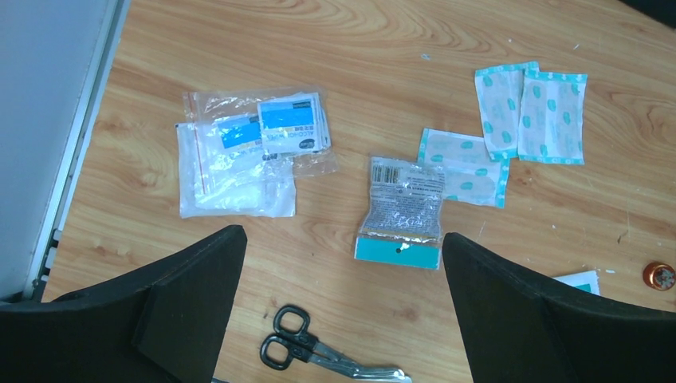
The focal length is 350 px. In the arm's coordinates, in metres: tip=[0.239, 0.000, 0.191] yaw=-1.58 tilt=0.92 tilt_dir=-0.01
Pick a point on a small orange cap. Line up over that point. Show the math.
Small orange cap: pixel (658, 271)
Going straight down, the gripper lands at: (343, 222)
Offset right in the image: about 0.298 m
Offset up in the image: about -0.039 m
Image right, in the arm's axes = (cos(yaw), sin(yaw)) = (cos(-1.58), sin(-1.58)) = (-0.009, -1.000)
Image up, in the arm's axes = (-sin(yaw), cos(yaw)) = (1.000, -0.009)
Move = offset right * image right + offset up * image up = 0.298 * (-0.009, -1.000) + (-0.039) * (1.000, -0.009) = (-0.042, -0.298) m
Target = tip + move = (0.239, 0.000) + (-0.042, -0.298) = (0.197, -0.298) m
Length of the move = sqrt((-0.042)^2 + (-0.298)^2) = 0.301 m
Lined up to begin with (within 0.02 m)? 0.301 >= 0.02, so no
